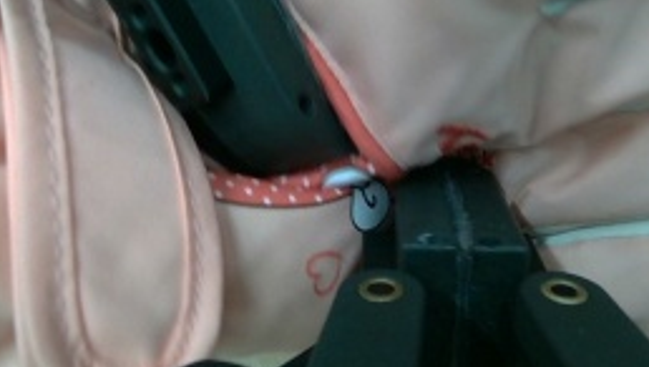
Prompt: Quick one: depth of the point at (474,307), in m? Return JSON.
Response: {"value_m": 0.077}

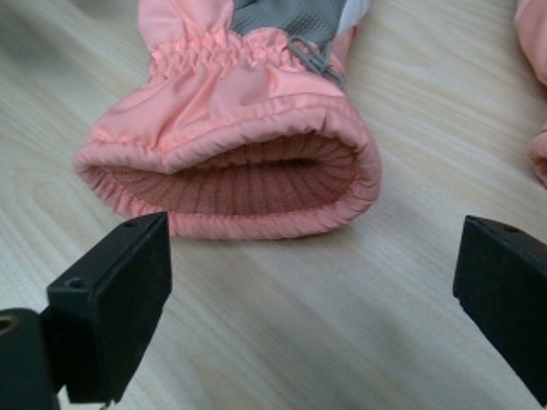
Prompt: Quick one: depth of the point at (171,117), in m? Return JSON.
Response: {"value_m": 0.100}

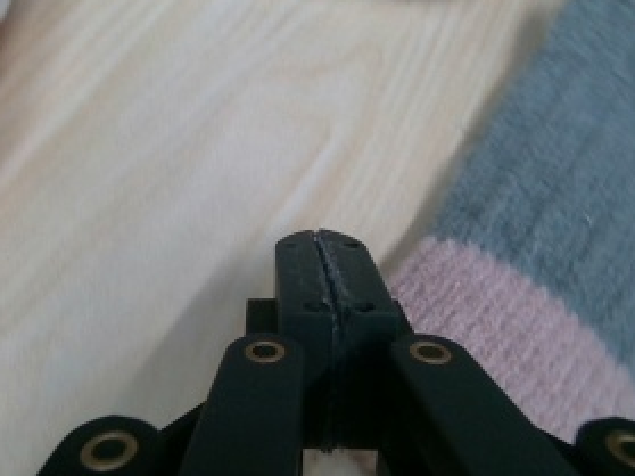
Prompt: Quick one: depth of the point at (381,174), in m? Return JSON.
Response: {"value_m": 0.134}

